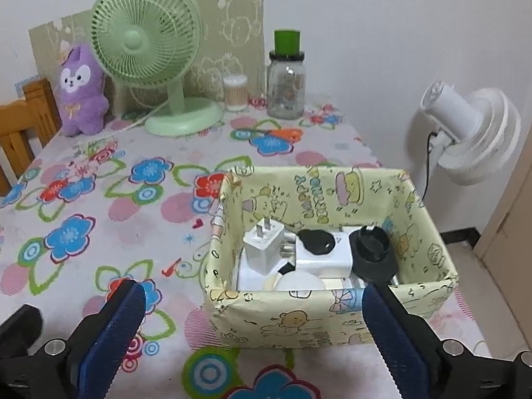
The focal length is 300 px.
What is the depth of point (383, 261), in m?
0.29
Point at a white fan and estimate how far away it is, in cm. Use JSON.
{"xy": [478, 134], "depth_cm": 58.4}
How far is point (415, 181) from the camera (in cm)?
94.6
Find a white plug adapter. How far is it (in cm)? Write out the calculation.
Position in the image: (264, 239)
Edges: (259, 272), (266, 218)
Size in the image = √((266 - 259)² + (272 - 218)²) = 54 px
Actual size ≈ 5.8 cm
Depth = focal length × actual size / size in the image = 300 × 5.8 / 54 = 32.2 cm
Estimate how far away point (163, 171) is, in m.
0.48
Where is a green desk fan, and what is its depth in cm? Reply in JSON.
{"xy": [144, 21], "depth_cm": 40.2}
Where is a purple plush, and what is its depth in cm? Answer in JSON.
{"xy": [83, 105], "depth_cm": 58.2}
